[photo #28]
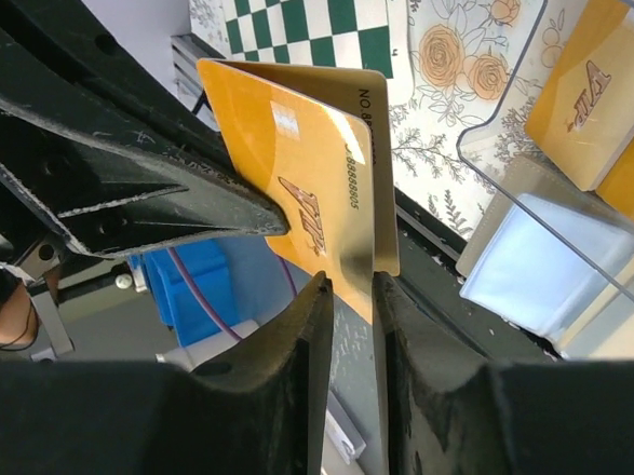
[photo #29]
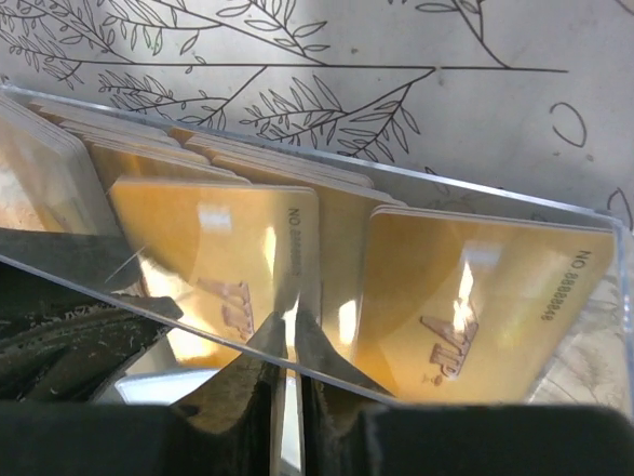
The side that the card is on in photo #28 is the right.
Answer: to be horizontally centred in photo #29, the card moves left.
